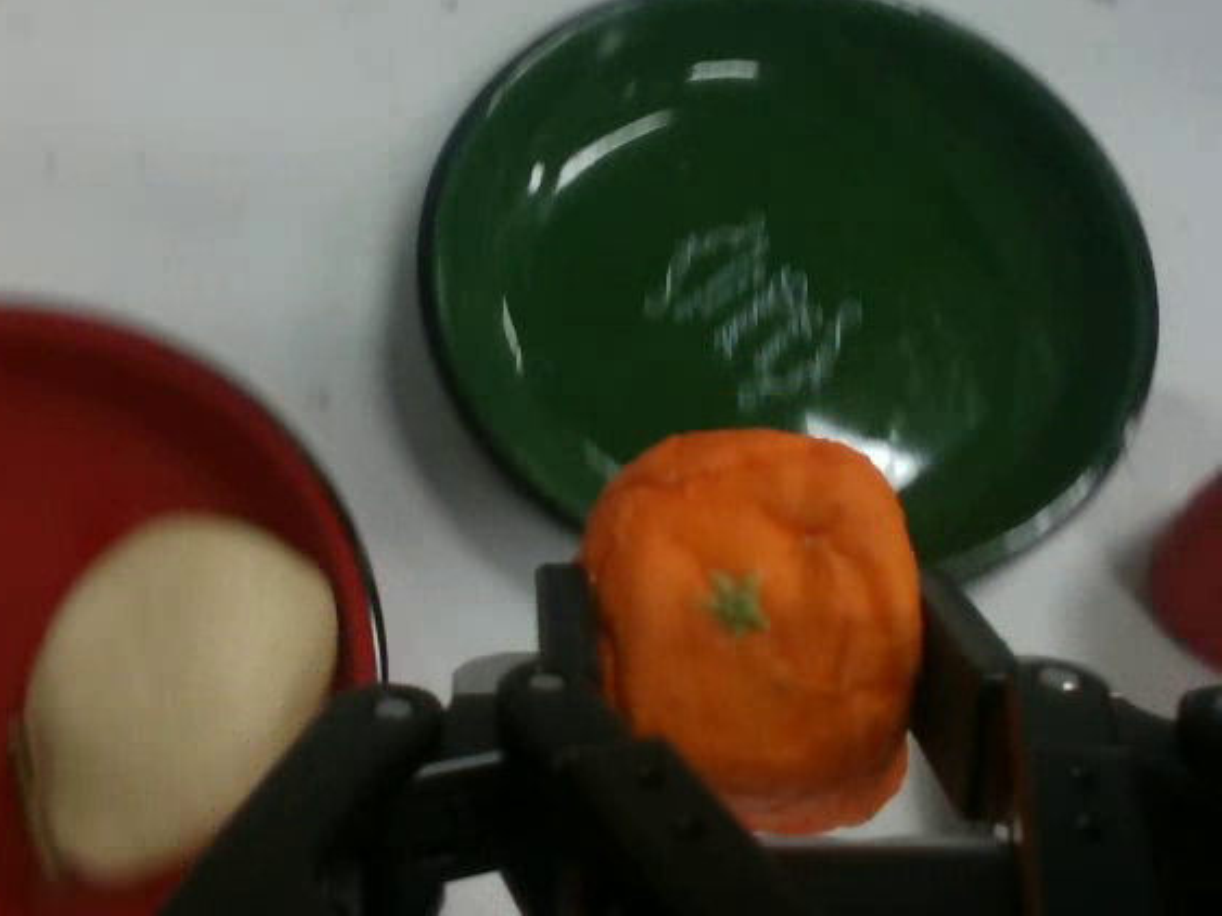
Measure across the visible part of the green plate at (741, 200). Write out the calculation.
Physical size ≈ 23.0 cm
Edges: (423, 214), (1156, 315)
Apparent size = √((1156 - 423)² + (315 - 214)²) = 740 px
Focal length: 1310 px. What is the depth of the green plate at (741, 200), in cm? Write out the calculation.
Depth = focal length · physical size / apparent size = 1310 · 23.0 / 740 = 40.7 cm
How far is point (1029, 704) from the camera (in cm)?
12.6
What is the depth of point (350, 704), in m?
0.133
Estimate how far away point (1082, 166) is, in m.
0.436
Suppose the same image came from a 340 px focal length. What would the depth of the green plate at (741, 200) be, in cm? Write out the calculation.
Depth = focal length · physical size / apparent size = 340 · 23.0 / 740 = 10.6 cm
